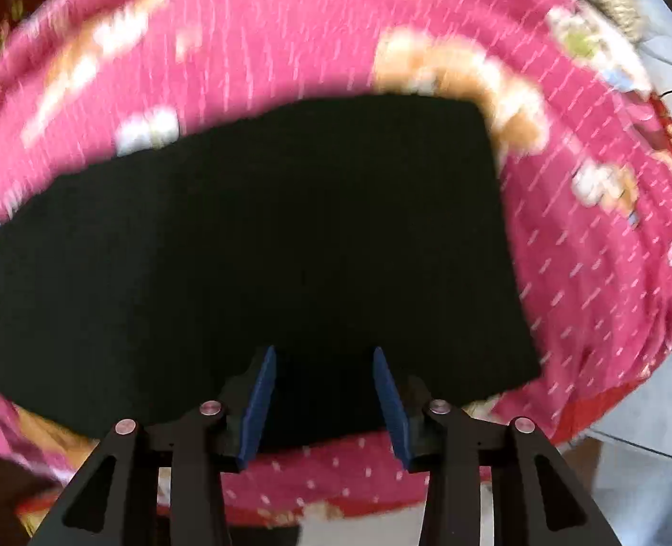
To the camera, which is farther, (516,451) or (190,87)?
(190,87)

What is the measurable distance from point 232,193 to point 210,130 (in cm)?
5.2

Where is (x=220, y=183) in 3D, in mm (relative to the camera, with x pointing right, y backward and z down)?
(-65, -151, -51)

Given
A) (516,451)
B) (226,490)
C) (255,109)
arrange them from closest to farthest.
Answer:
(516,451)
(226,490)
(255,109)

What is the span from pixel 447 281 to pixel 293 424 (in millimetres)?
106

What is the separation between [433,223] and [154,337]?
0.164m

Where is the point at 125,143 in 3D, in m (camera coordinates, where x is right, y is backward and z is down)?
(-0.159, -0.165, -0.100)

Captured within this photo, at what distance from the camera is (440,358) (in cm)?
13.4

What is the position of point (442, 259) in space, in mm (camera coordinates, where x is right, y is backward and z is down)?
(54, -144, -7)

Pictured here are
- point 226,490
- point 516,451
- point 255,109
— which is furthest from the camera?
point 255,109

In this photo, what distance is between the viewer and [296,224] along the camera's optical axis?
0.481 ft

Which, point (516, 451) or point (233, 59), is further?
point (233, 59)

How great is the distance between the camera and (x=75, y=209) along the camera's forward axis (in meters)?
0.146

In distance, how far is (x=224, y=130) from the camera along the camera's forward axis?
0.158 m

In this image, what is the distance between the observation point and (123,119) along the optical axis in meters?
0.169

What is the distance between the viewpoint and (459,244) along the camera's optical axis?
146mm

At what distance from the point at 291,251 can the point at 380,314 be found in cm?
5.3

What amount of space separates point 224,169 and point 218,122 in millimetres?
42

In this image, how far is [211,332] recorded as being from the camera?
0.453ft

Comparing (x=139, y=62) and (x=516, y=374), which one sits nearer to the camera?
(x=516, y=374)

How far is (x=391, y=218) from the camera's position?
0.483 feet

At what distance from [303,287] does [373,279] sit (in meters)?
0.034

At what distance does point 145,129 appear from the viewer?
167mm
